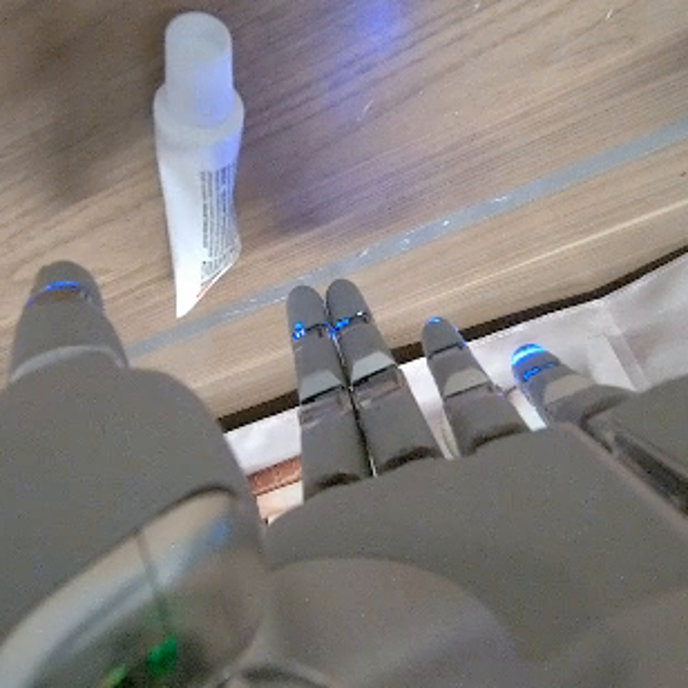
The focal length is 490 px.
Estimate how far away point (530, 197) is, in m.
0.254
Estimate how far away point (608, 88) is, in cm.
19.3
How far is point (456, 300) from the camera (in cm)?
36.5
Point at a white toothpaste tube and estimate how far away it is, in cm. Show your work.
Position in the image: (202, 157)
Opposite edges: (160, 166), (238, 162)
Apparent size = √((238 - 160)² + (166 - 162)²) = 78 px
True size ≈ 2.3 cm
Distance = focal length × true size / apparent size = 490 × 2.3 / 78 = 14.4 cm
